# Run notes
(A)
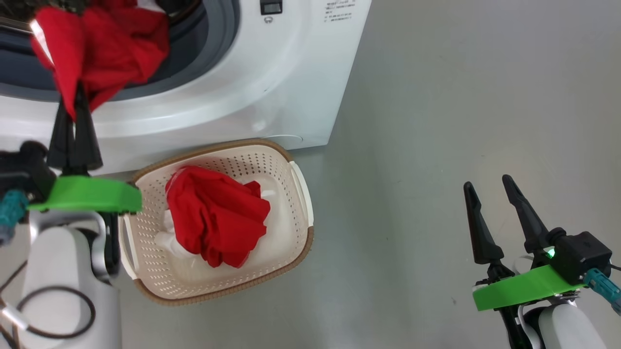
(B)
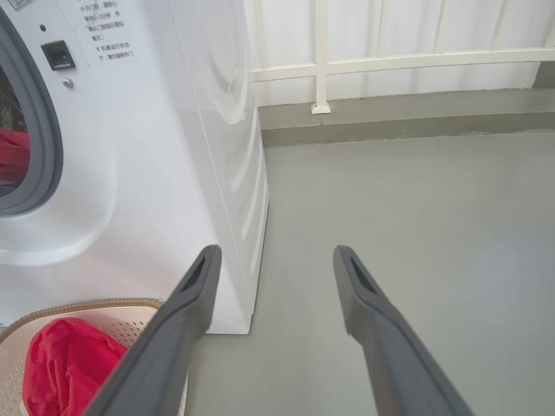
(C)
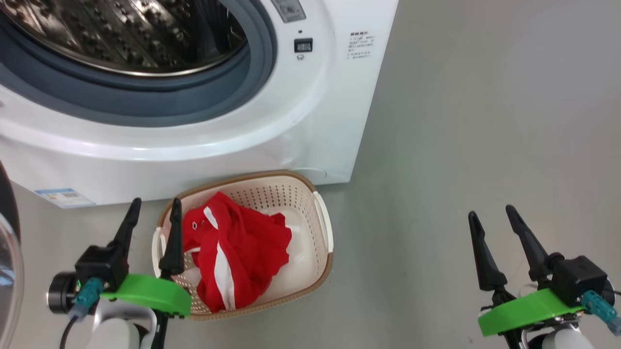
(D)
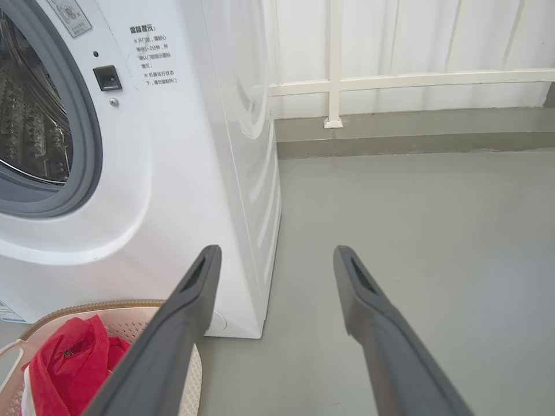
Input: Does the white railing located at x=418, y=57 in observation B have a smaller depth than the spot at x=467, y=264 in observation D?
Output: no
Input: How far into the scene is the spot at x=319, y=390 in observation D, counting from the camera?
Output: 46.1cm
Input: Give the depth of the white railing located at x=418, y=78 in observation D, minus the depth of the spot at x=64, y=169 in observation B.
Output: 82.6cm
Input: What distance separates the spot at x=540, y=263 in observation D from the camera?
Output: 64.2cm
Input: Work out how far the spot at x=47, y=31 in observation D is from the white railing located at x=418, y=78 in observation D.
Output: 121.3cm
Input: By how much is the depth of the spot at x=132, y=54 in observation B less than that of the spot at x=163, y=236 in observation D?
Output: 14.8cm
